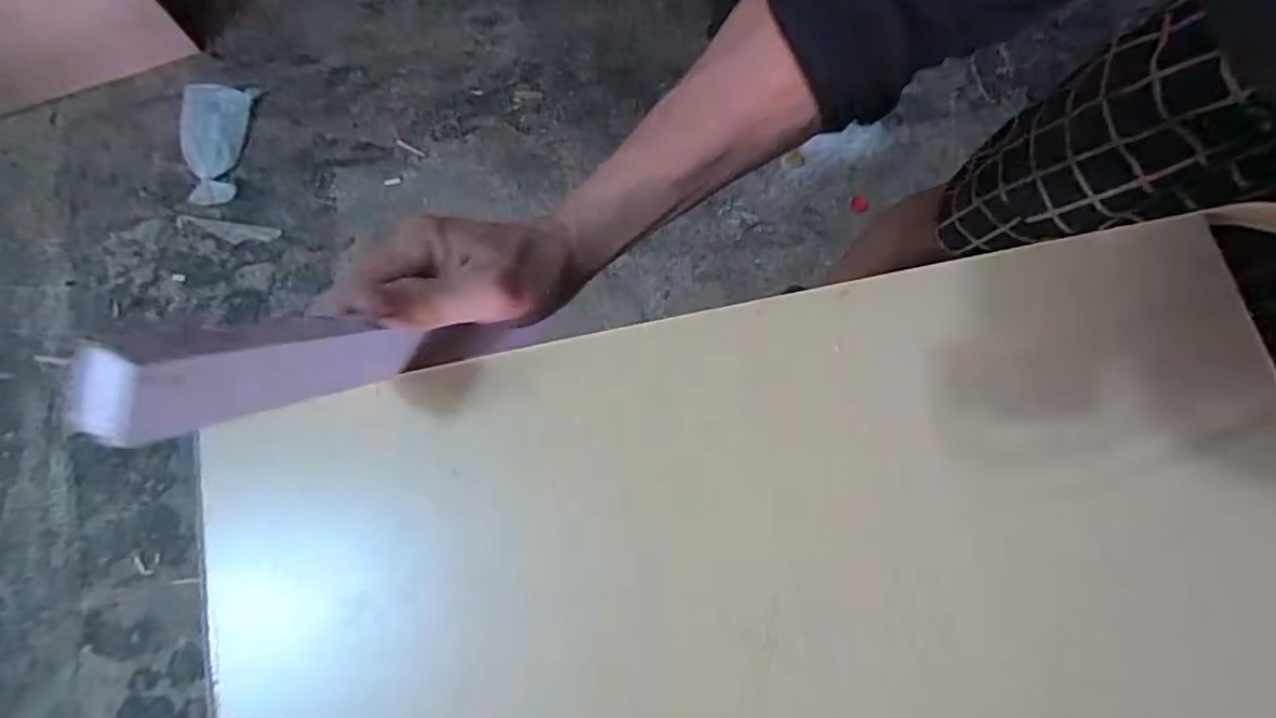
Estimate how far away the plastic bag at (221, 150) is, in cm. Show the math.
Edge pixels: (222, 84), (208, 206)
Real size ≈ 23.8 cm
Size in pixels = √((222 - 208)² + (206 - 84)²) = 123 px
Focal length ≈ 620 px
Distance = focal length · real size / size in pixels = 620 · 23.8 / 123 = 120.0 cm
